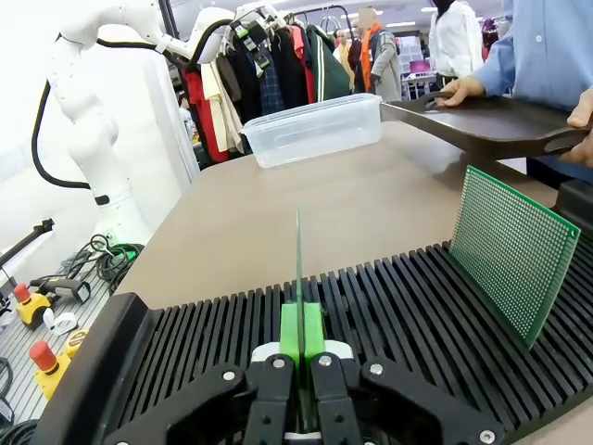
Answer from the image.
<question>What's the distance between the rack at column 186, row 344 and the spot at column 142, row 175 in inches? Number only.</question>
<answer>72.7</answer>
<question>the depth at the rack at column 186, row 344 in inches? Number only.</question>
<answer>9.1</answer>
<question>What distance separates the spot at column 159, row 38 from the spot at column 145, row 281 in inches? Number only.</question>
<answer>29.9</answer>
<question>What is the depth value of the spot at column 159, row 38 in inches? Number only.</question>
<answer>31.1</answer>
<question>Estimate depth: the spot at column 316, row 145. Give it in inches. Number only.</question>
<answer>28.5</answer>
